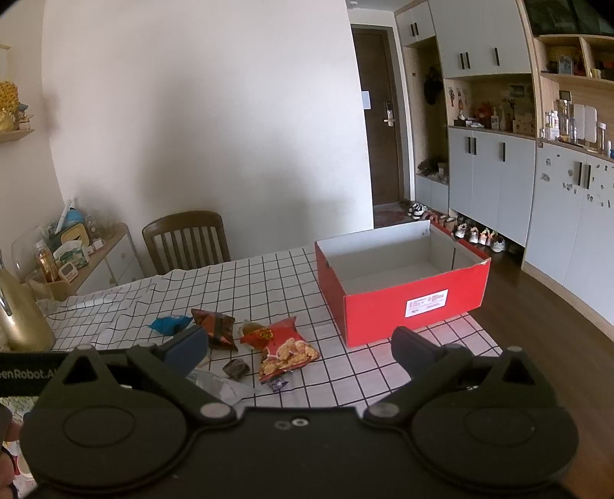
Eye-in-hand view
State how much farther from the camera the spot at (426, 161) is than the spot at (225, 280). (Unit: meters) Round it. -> 2.14
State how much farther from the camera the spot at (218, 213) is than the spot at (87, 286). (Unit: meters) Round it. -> 0.53
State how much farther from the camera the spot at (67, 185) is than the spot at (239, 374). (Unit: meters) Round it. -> 0.67
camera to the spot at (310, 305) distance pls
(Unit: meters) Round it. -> 0.57
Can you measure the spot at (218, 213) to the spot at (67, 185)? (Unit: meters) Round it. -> 0.86
